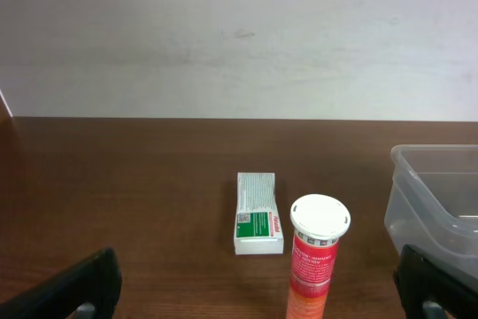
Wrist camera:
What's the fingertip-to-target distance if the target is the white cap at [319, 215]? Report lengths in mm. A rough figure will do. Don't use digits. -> Seventy-five millimetres
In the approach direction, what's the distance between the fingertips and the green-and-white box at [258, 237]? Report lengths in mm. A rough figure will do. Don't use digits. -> One hundred fifty-eight millimetres
